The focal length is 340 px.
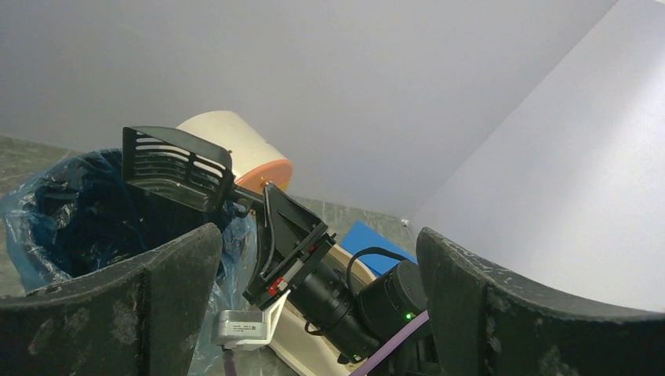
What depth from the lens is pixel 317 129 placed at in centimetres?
88.3

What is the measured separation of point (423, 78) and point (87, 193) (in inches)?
29.60

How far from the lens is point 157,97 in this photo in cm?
71.8

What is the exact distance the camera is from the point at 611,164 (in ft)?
2.528

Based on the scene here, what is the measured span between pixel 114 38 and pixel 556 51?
1048 mm

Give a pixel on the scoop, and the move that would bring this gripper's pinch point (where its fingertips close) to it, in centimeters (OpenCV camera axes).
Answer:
(176, 164), offset (-16.4, -4.5, 22.1)

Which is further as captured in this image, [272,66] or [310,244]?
[272,66]

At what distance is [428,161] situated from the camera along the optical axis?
42.47 inches

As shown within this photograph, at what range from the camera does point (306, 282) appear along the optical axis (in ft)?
1.140

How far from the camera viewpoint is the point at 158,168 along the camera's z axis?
1.220 ft

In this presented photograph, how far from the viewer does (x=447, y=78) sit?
87.3 centimetres

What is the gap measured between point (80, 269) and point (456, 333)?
0.569 metres

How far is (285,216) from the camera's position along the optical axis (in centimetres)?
37.4

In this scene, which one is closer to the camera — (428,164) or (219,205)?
(219,205)

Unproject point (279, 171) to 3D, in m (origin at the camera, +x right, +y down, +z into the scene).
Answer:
(-0.104, -0.038, 0.681)

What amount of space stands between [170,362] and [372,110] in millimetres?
841

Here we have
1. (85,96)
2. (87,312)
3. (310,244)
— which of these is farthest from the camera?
(85,96)

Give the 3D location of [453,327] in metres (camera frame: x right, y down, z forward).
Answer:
(0.038, 0.042, 0.103)
